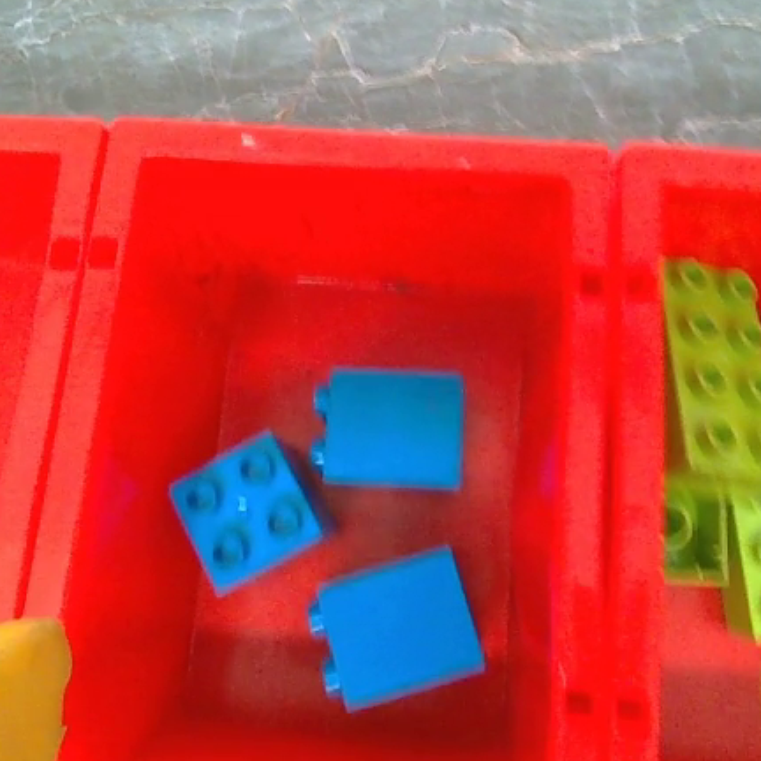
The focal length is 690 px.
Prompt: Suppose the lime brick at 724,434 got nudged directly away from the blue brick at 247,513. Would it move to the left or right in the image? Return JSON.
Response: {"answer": "right"}

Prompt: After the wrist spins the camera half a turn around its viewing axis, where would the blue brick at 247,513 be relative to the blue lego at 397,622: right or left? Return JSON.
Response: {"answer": "right"}

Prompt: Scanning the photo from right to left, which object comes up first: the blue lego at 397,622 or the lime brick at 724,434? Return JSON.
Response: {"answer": "the lime brick"}

